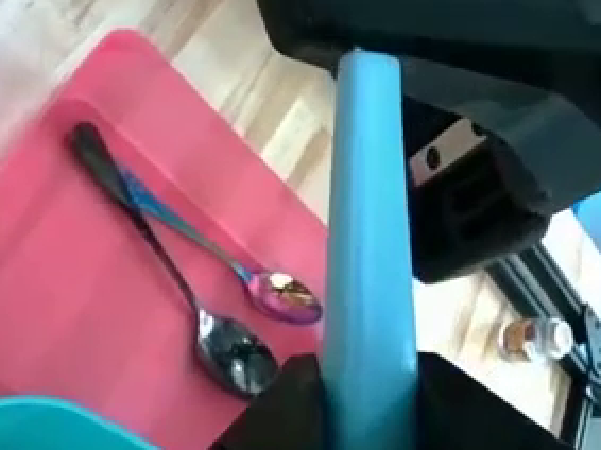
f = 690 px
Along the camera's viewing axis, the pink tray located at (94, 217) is 39.6 cm out.
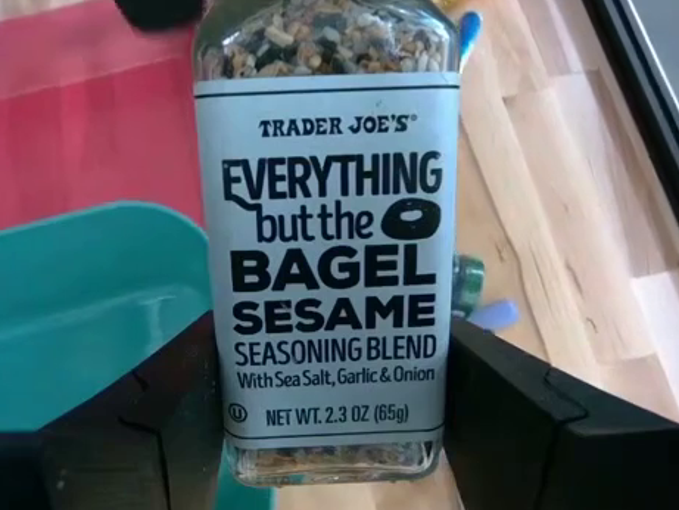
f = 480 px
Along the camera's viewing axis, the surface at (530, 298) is 36.3 cm out.
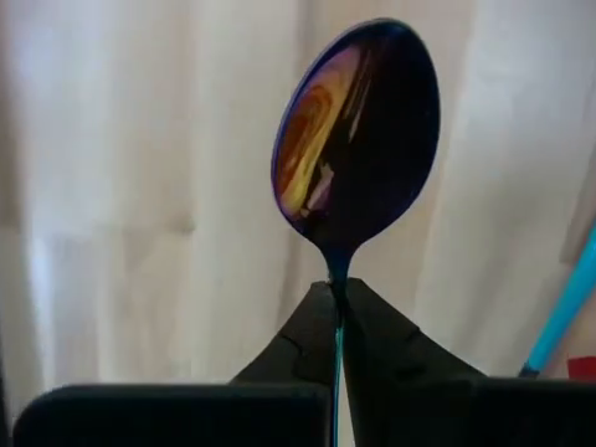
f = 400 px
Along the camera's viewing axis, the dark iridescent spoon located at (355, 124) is 9.3 cm out.
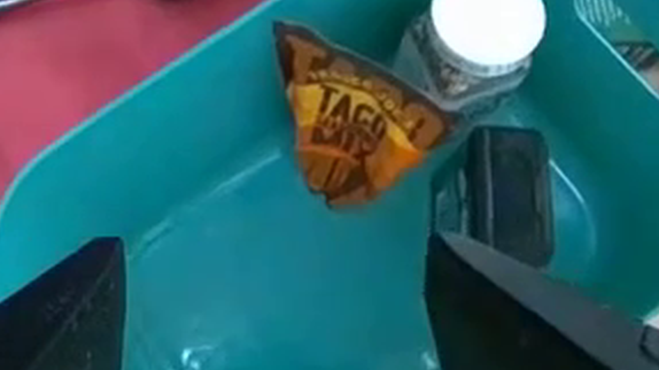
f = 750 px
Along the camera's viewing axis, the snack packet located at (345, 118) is 33.0 cm out.
